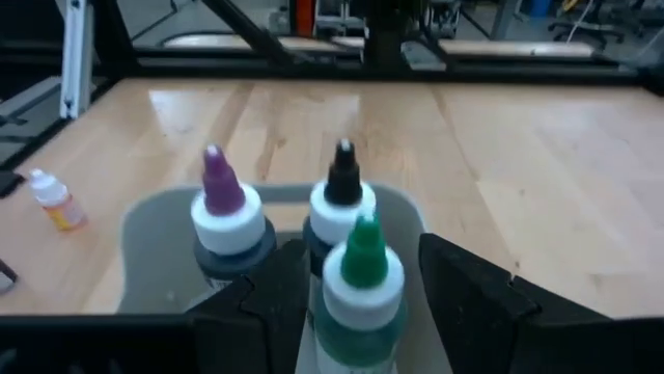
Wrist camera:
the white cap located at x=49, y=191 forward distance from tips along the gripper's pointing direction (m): 0.12
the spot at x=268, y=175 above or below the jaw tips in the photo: above
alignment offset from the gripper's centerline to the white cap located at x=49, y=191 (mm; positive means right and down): [-207, 27]
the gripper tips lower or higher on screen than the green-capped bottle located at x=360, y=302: higher
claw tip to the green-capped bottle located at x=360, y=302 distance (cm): 2
